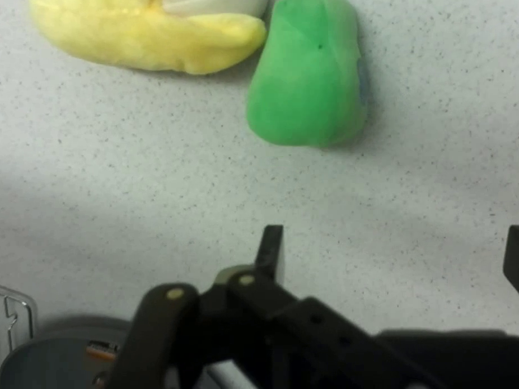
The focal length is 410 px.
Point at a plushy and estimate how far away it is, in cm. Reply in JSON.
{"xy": [182, 28], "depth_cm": 20.1}
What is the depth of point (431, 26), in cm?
23.3
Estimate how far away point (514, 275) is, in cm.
15.1
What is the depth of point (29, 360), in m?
0.394
